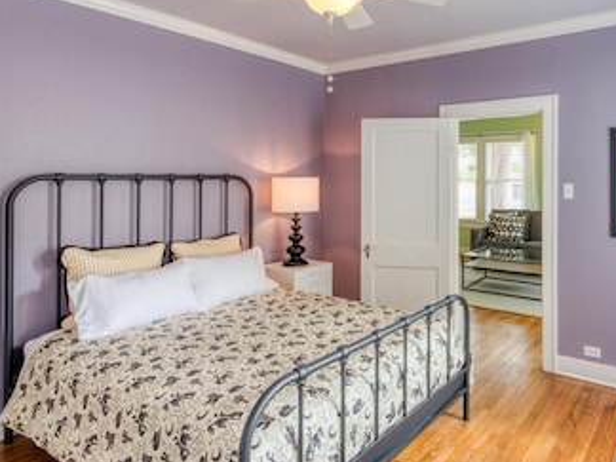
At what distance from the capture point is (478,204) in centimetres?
692

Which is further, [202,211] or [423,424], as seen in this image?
[202,211]

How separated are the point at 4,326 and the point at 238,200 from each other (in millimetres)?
1666

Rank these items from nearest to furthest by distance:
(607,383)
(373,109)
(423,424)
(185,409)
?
1. (185,409)
2. (423,424)
3. (607,383)
4. (373,109)

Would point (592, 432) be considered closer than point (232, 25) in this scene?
Yes

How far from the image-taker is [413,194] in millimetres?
3930

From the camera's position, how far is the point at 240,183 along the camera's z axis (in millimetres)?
4161

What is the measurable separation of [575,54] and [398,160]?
1.69m

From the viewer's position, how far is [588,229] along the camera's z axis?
3015mm

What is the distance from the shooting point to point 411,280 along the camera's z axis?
4020 millimetres

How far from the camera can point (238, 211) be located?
4.18 metres

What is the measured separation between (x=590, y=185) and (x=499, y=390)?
1.62 metres

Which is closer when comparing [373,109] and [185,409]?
[185,409]

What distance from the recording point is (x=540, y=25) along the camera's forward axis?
3034mm

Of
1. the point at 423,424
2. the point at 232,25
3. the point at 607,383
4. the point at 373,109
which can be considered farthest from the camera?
the point at 373,109

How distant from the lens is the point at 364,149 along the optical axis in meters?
4.14

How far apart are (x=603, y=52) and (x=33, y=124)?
3.72 m

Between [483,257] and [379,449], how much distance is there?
4.12 m

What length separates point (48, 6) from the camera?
3159mm

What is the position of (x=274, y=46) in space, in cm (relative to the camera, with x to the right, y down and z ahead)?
(-24, -165, 414)

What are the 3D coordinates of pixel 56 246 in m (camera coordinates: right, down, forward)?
(-1.45, 0.06, 3.34)

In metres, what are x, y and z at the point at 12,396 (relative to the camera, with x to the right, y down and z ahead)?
(-1.51, 0.86, 3.12)

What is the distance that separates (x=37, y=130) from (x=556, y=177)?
3429 mm
